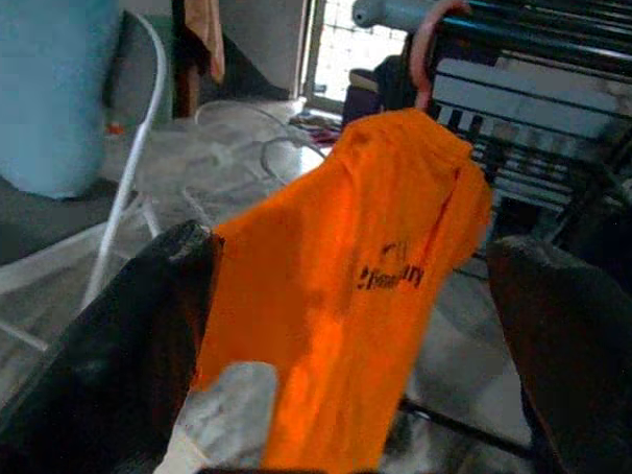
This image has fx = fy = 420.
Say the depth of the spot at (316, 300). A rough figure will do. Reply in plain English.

The depth of the spot at (316, 300) is 33 centimeters.

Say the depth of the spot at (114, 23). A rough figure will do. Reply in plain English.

The depth of the spot at (114, 23) is 73 centimeters.

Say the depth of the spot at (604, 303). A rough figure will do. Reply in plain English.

The depth of the spot at (604, 303) is 7 centimeters.

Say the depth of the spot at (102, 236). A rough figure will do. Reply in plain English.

The depth of the spot at (102, 236) is 75 centimeters.

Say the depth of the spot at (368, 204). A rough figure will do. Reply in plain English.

The depth of the spot at (368, 204) is 30 centimeters.

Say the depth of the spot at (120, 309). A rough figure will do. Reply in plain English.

The depth of the spot at (120, 309) is 7 centimeters.

